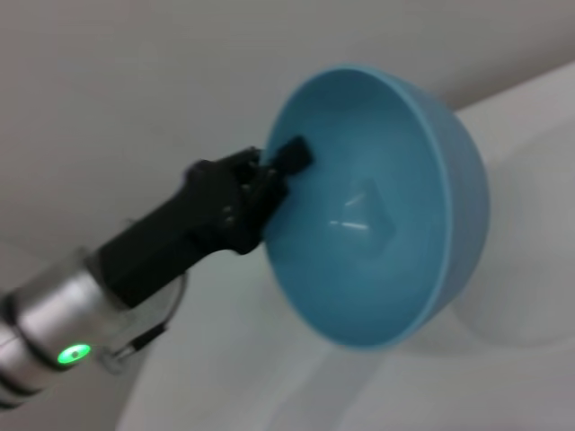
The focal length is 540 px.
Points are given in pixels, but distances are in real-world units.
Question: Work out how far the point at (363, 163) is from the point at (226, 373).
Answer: 0.370 m

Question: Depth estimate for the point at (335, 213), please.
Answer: 0.435 m

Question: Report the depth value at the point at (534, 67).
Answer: 0.483 m

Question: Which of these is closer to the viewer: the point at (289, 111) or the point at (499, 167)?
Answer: the point at (289, 111)

